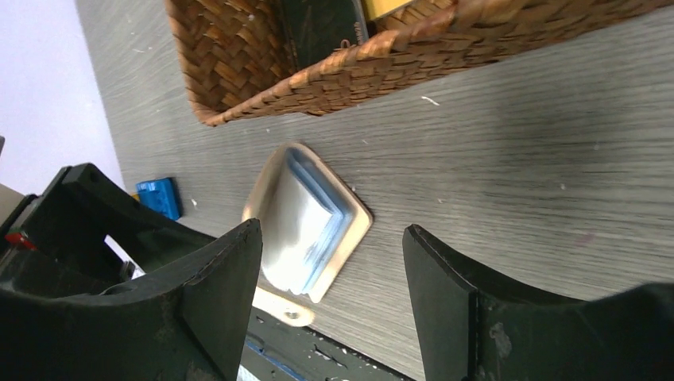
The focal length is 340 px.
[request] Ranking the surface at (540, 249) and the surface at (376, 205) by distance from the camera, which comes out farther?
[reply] surface at (376, 205)
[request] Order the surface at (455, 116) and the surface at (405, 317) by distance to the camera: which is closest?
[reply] surface at (455, 116)
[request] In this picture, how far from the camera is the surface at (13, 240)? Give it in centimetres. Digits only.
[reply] 18
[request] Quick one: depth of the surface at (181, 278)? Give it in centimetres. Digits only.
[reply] 8
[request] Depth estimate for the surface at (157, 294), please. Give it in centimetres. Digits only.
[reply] 7
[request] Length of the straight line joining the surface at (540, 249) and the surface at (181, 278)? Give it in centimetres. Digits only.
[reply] 14
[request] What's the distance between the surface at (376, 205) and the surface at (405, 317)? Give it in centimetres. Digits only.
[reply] 7
